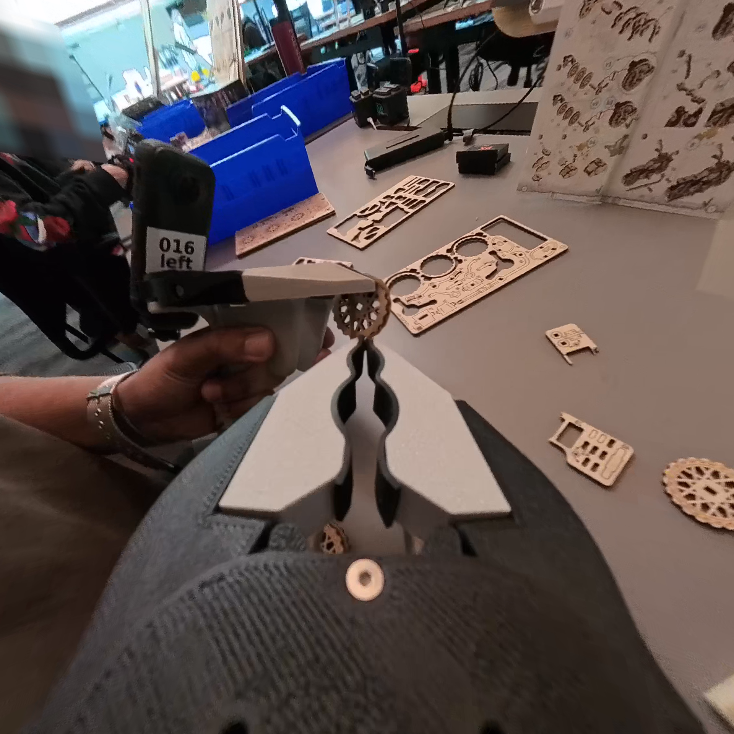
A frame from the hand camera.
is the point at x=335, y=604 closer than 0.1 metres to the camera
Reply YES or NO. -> YES
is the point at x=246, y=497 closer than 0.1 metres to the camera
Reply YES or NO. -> YES
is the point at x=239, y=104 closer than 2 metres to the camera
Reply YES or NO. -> YES
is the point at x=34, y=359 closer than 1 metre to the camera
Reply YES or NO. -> NO
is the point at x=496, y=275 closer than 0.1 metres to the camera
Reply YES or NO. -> NO
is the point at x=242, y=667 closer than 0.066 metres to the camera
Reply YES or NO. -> YES
